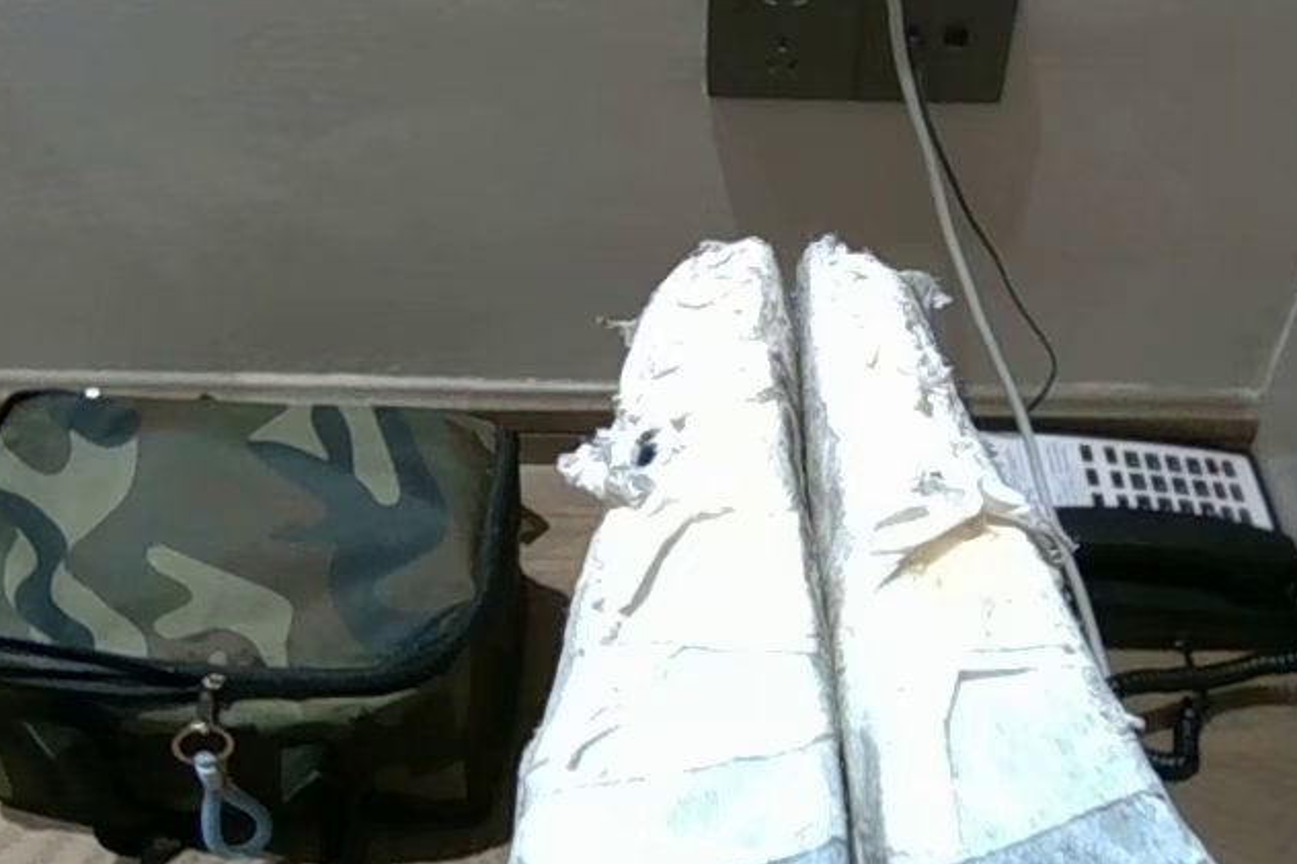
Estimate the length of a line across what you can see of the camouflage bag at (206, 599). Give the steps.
Physical size ≈ 26.7 cm
Edge pixels: (191, 846), (218, 402)
Size in the image = √((218 - 191)² + (846 - 402)²) = 445 px
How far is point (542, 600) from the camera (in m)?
0.931
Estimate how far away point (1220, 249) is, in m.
0.886
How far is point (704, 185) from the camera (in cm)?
86.1
